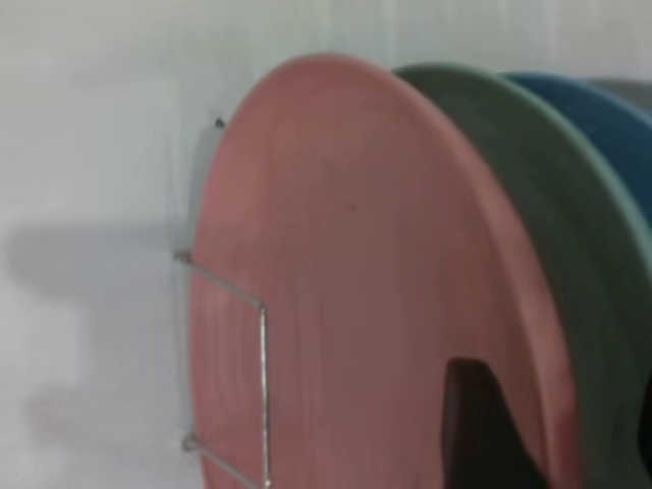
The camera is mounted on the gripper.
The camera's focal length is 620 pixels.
Query: Please tell me the depth of the surface at (160,45) as seen from the camera. Roughly is fine. Reply in plain English.
Result: The distance from the camera to the surface at (160,45) comes out to 28 centimetres.
Query: Range to the surface at (611,22)? Roughly is fine. Reply in plain English.
Result: The photo places the surface at (611,22) at a depth of 41 centimetres.
Query: Work out how far the surface at (254,230) is from the camera's viewpoint. Roughly is fine. Reply in plain English.
Result: Looking through the camera, the surface at (254,230) is about 26 centimetres away.
